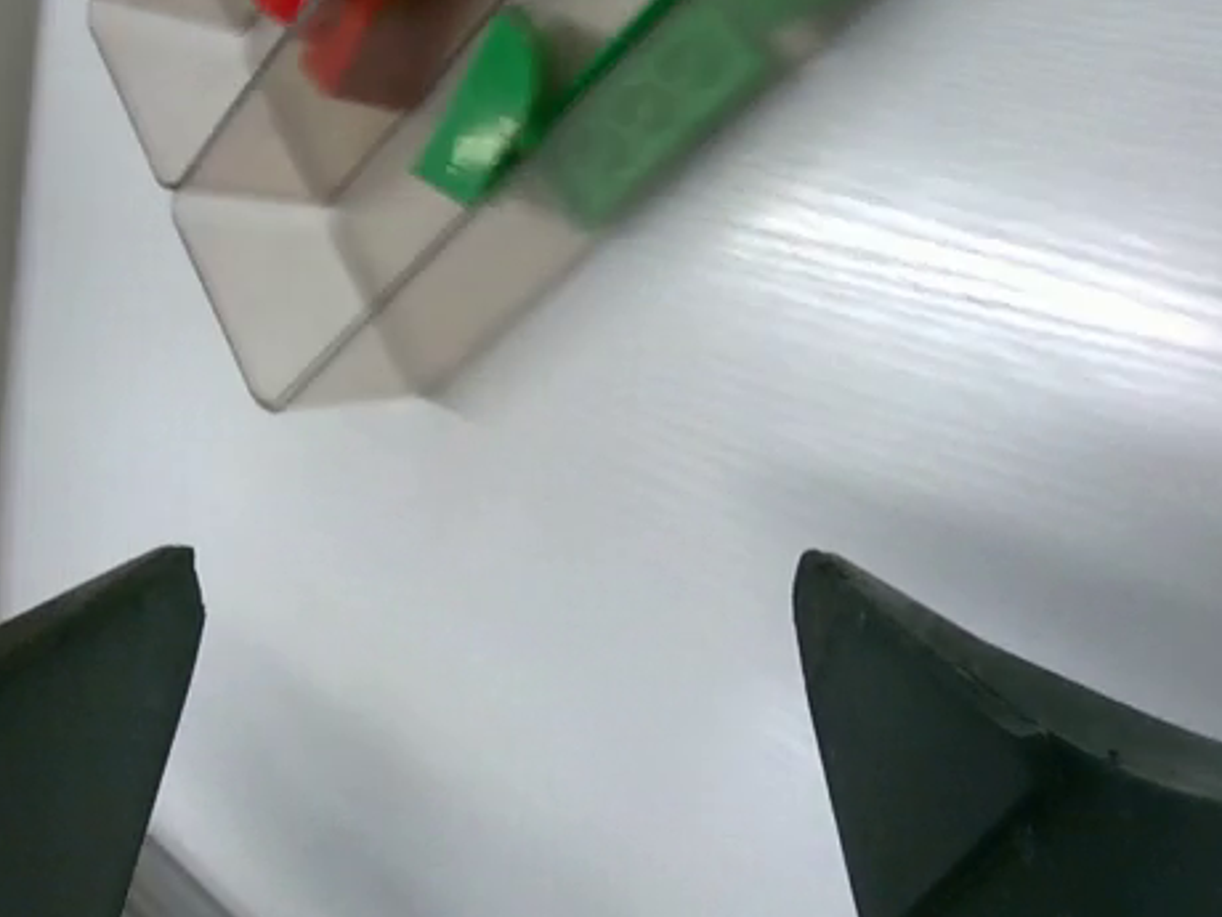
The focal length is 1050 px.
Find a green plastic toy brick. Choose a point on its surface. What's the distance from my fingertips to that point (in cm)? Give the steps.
Where the fingertips would meet: pixel (492, 579), depth ~ 14.9 cm
Green plastic toy brick: pixel (665, 94), depth ~ 26.7 cm
Forward = object depth - fingertip depth = 26.7 - 14.9 = 11.8 cm
Right of the fingertips ~ 4.0 cm
Down from the fingertips ~ -10.9 cm
Total distance = sqrt(forward**2 + right**2 + down**2) = sqrt(11.8**2 + 4.0**2 + (-10.9)**2) = 16.6 cm
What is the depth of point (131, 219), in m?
0.437
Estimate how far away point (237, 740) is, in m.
0.420
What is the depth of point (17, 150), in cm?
53.0
